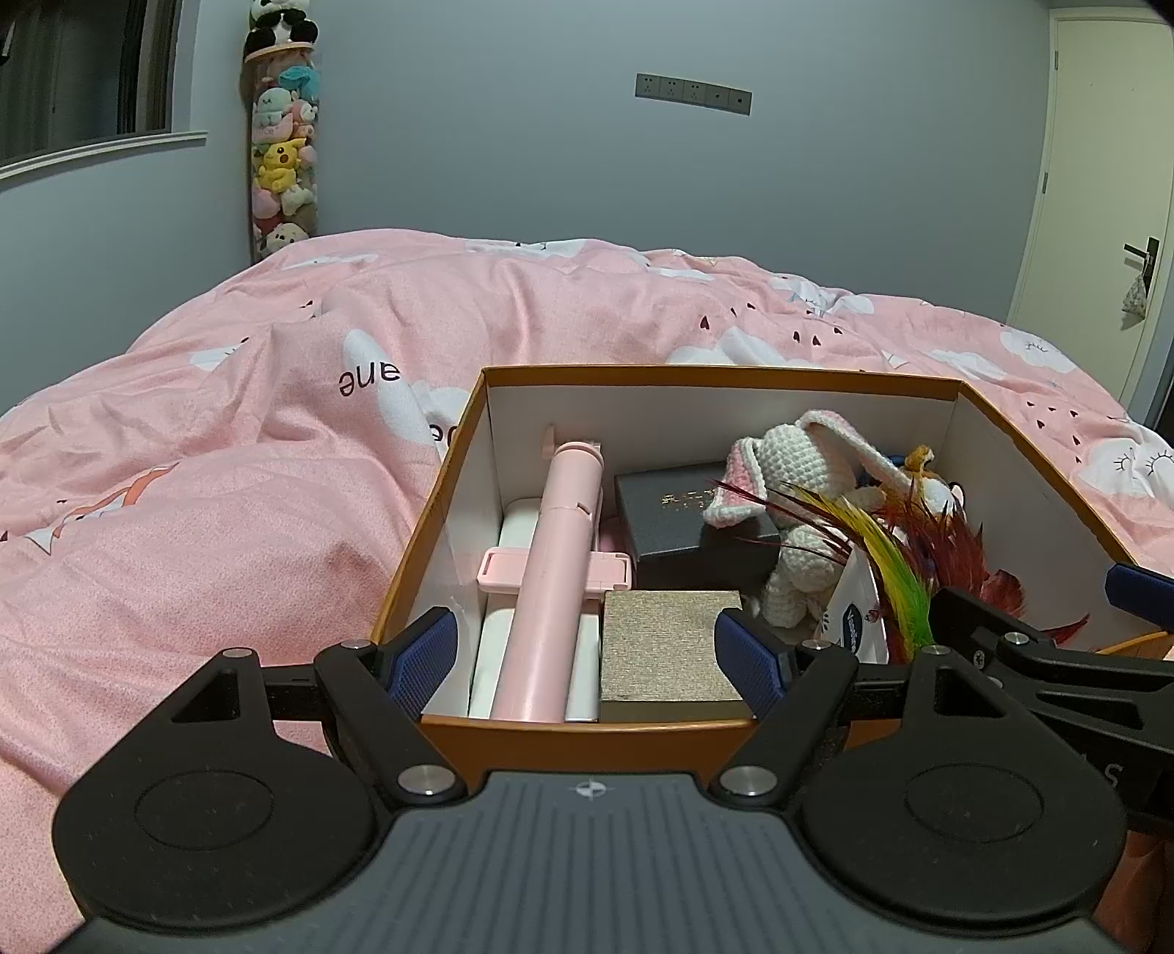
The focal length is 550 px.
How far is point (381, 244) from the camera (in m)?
0.851
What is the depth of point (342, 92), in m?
1.495
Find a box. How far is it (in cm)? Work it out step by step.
Pixel: (674, 548)
Opposite edges: (626, 542), (770, 520)
Size in pixels = sqrt((770 - 626)**2 + (542 - 520)**2) = 146 px
Real size ~ 7.5 cm
Depth = focal length * real size / size in pixels = 550 * 7.5 / 146 = 28.3 cm
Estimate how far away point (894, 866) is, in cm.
4.0
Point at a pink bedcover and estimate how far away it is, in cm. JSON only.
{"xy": [258, 481], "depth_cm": 24.3}
